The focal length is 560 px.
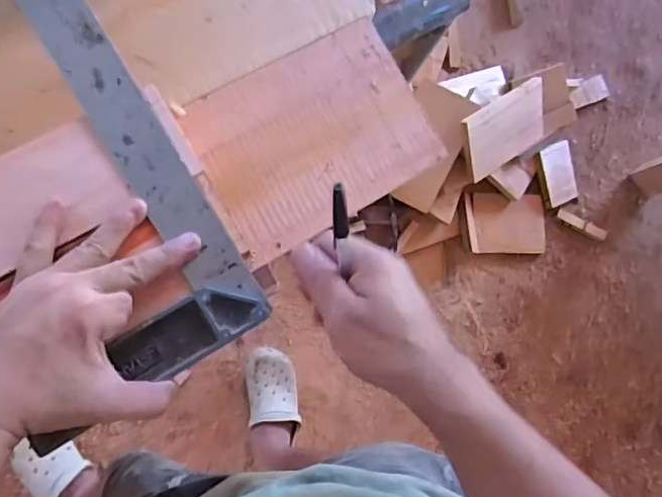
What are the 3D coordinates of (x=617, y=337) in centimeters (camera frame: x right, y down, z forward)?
(72.3, 22.5, 140.9)

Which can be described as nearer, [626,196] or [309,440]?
[309,440]

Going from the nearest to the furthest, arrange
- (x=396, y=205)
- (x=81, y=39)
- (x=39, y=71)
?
(x=81, y=39) → (x=39, y=71) → (x=396, y=205)

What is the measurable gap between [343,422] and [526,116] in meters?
0.826

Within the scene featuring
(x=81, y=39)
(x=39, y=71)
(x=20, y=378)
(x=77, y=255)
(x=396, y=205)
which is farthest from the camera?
(x=396, y=205)

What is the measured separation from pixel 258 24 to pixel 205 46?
0.165 feet

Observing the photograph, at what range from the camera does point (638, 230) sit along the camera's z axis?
4.705 feet

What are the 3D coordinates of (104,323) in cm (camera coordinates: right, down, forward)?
(-14.6, 4.8, 36.3)

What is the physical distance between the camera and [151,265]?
39.6 cm

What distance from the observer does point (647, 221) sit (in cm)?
143.0

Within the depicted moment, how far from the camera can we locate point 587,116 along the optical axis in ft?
4.806

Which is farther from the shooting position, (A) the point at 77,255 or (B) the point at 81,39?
(B) the point at 81,39

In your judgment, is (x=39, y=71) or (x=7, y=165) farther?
(x=39, y=71)

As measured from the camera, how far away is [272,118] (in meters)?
0.502

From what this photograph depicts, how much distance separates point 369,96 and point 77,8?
0.245 metres

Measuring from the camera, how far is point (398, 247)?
1.325 metres

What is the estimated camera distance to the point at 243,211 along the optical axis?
487mm

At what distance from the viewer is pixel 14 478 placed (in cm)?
115.5

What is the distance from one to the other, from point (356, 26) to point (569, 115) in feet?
3.402

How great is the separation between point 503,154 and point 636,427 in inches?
30.80

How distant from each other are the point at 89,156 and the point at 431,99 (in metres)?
0.959

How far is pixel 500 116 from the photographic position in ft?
4.094

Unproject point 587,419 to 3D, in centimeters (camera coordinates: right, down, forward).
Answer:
(64.8, 43.1, 139.9)
